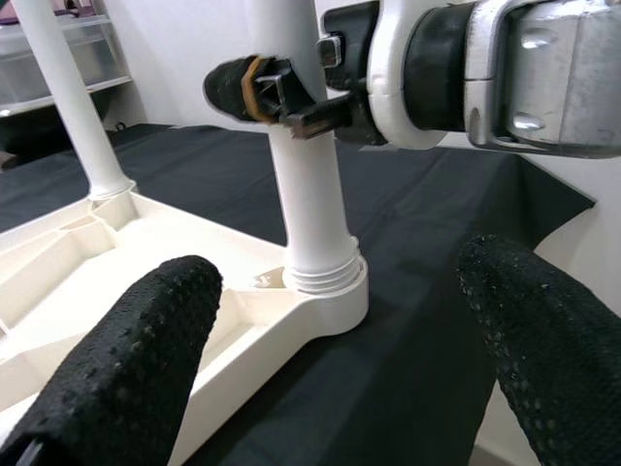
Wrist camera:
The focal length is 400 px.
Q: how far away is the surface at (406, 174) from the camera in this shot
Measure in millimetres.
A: 460 mm
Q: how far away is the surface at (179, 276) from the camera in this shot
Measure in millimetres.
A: 83 mm
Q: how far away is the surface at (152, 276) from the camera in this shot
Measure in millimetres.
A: 84 mm
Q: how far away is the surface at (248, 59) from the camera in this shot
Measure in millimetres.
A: 178 mm
